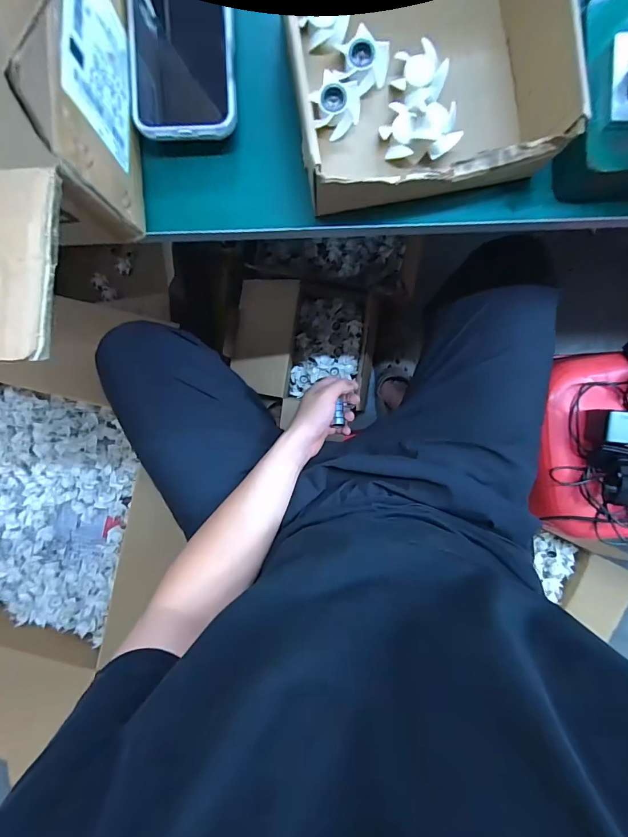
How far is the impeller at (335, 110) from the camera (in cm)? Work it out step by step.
Edges: (334, 70), (334, 142)
Actual size ≈ 6.1 cm
Size in the image = 142 - 70 = 72 px
Focal length ≈ 380 px
Depth = focal length × actual size / size in the image = 380 × 6.1 / 72 = 32.2 cm
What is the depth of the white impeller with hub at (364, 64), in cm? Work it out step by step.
Edges: (361, 23), (361, 96)
Actual size ≈ 6.2 cm
Size in the image = 96 - 23 = 73 px
Depth = focal length × actual size / size in the image = 380 × 6.2 / 73 = 32.3 cm
